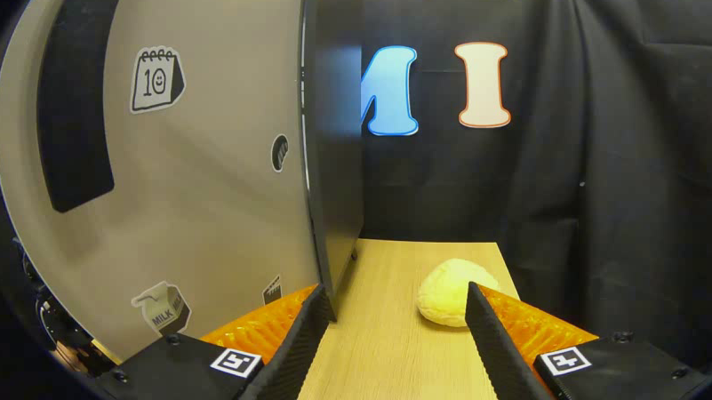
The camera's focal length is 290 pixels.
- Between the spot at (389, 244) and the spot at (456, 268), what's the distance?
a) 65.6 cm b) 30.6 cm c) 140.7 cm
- b
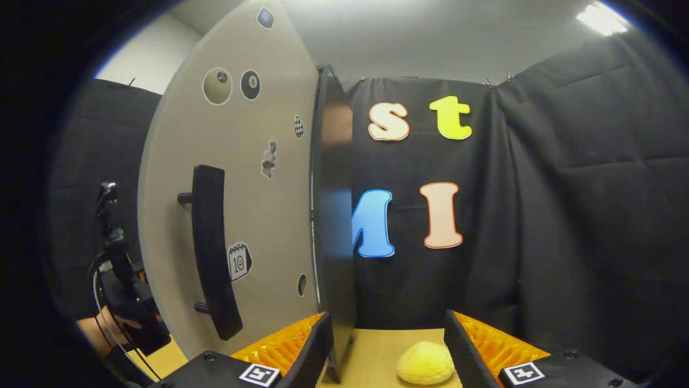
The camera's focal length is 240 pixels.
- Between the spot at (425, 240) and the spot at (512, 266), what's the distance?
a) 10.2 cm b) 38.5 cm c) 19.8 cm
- b
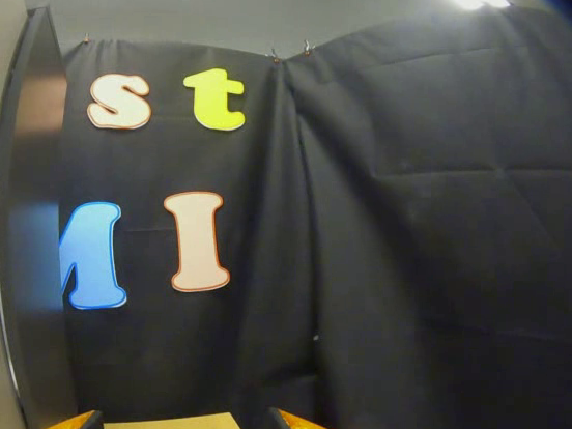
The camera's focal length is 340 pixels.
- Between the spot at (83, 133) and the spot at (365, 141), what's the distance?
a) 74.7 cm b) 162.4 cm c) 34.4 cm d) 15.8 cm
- a
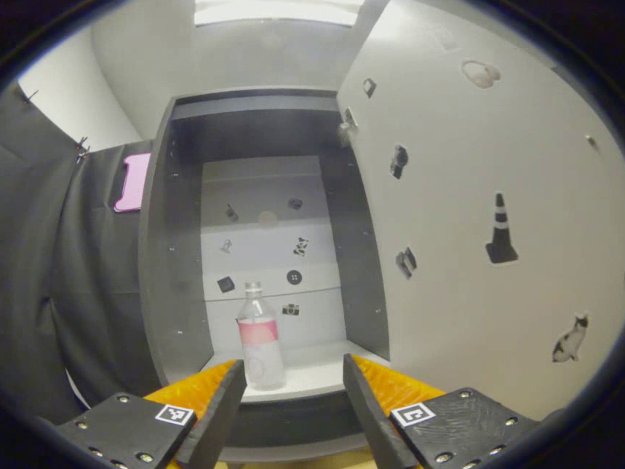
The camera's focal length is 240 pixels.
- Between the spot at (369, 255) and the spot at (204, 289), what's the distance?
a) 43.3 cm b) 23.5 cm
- a
